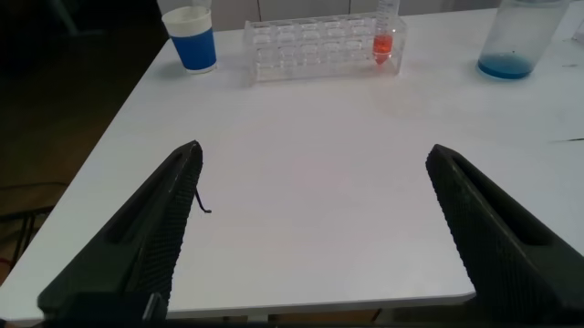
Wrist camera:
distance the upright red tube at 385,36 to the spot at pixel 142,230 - 17.5 inches
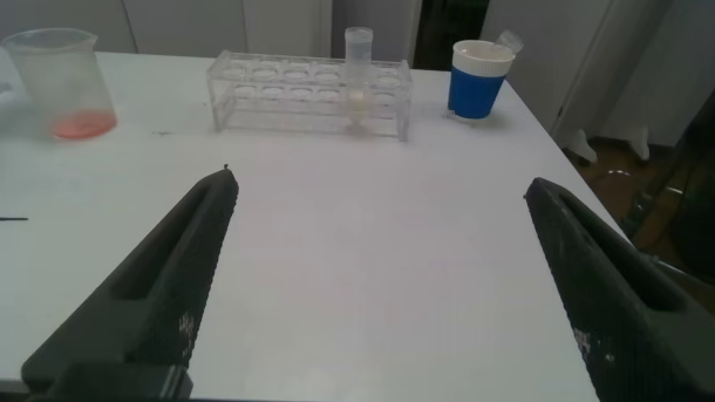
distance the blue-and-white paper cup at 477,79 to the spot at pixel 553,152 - 5.2 inches
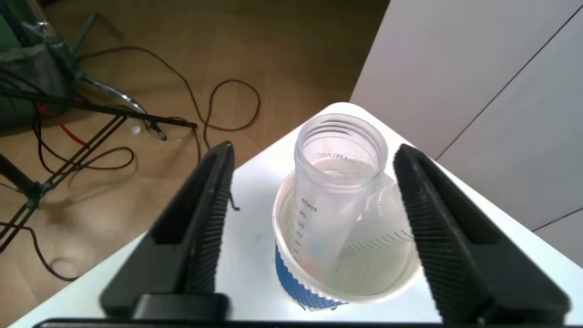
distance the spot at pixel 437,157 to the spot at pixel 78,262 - 49.9 inches
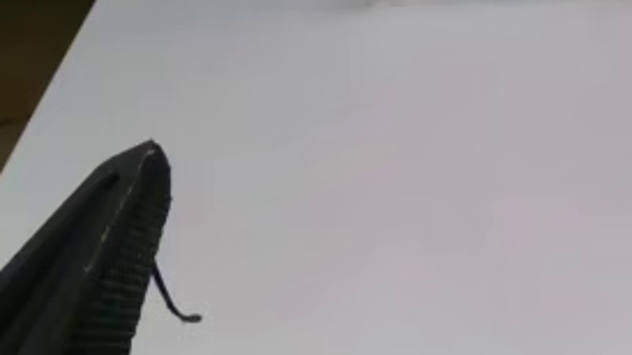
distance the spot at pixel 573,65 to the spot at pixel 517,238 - 5.2 inches
